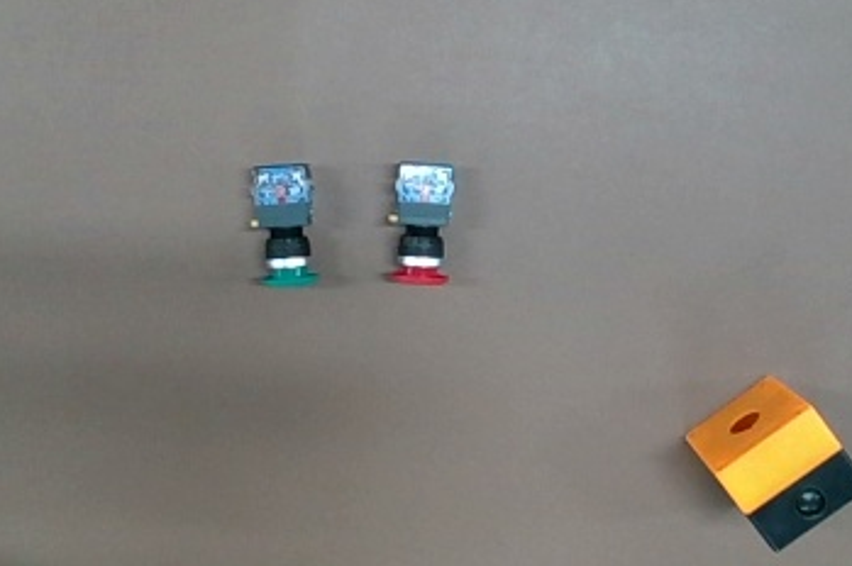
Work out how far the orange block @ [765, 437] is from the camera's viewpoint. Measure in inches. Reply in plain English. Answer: Along the camera's viewing axis, the orange block @ [765, 437] is 22.5 inches out.
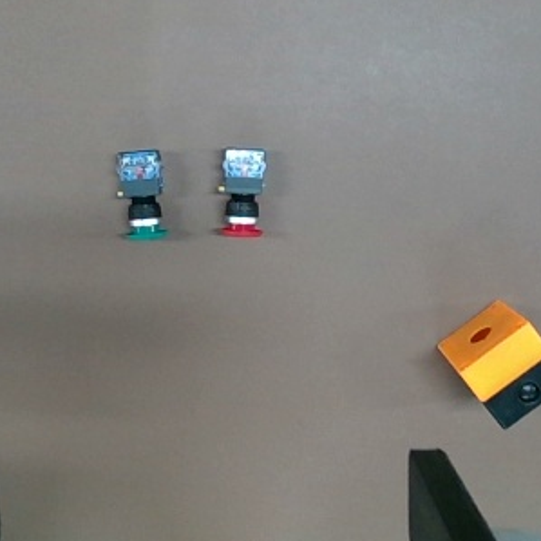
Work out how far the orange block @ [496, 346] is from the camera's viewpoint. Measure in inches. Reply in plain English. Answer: Along the camera's viewing axis, the orange block @ [496, 346] is 22.8 inches out.
